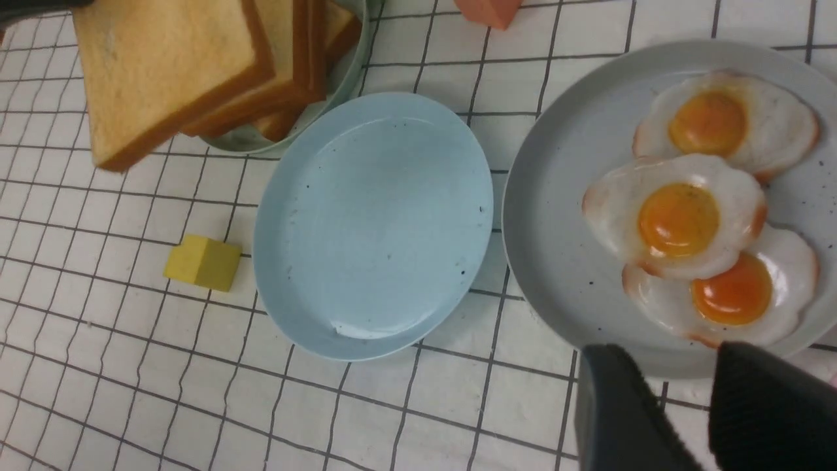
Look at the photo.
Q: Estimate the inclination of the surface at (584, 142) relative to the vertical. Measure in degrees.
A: 81°
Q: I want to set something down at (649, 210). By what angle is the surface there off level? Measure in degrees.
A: 19°
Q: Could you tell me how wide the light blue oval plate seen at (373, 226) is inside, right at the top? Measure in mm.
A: 175 mm
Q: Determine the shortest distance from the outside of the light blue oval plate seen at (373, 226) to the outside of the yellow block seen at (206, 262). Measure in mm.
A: 26 mm
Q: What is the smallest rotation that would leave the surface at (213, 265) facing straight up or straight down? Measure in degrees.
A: 88°
